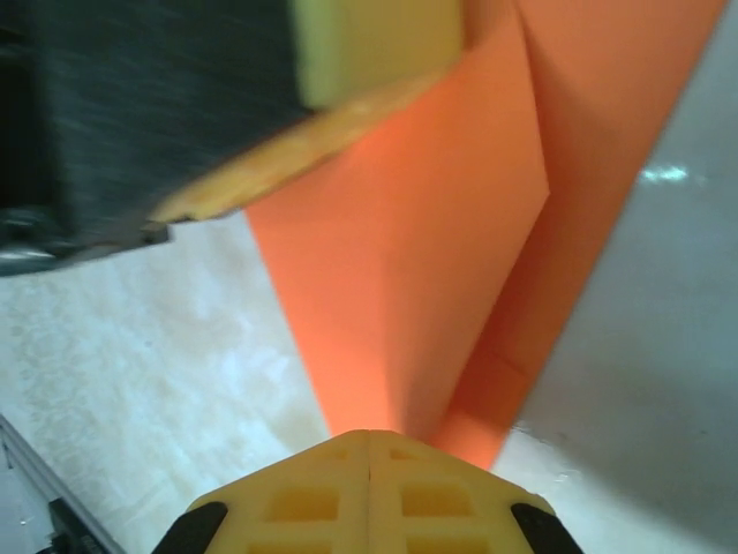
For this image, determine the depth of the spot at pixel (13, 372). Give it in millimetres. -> 423
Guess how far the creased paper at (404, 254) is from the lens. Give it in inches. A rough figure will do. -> 4
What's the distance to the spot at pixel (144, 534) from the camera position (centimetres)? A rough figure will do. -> 28
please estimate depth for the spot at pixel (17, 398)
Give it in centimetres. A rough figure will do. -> 44
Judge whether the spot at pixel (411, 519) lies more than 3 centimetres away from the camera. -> Yes
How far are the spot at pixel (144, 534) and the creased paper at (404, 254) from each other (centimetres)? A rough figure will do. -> 28
